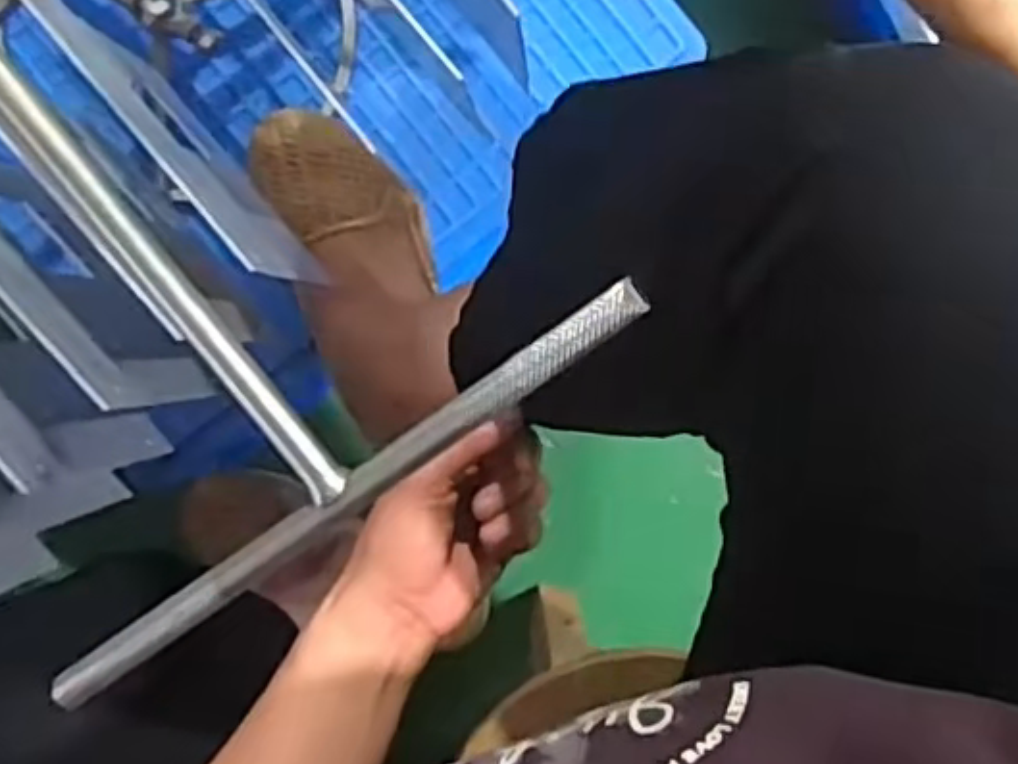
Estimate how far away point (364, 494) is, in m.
0.268
